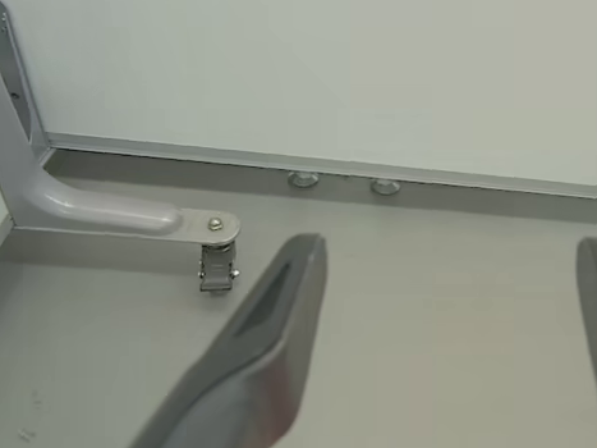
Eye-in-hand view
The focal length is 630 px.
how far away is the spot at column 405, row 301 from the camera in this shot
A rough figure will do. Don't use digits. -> sixty-eight centimetres
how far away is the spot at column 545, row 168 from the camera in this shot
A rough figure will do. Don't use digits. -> seventy centimetres
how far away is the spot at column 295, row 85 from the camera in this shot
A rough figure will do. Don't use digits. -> sixty-seven centimetres
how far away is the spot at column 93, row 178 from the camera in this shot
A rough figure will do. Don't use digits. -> eighty-two centimetres
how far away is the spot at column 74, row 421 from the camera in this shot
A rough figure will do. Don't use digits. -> fifty-eight centimetres
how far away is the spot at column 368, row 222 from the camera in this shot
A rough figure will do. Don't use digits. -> seventy-seven centimetres
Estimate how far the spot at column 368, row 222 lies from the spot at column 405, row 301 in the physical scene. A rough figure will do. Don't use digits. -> thirteen centimetres
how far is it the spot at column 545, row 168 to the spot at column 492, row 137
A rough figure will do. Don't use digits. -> eight centimetres
